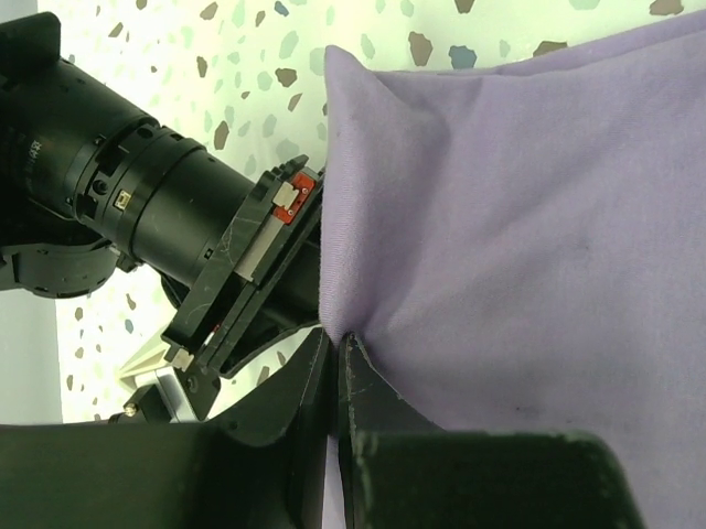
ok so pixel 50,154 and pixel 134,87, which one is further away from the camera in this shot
pixel 134,87
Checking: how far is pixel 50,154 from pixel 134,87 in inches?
10.3 inches
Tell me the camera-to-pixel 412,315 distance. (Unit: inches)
7.4 inches
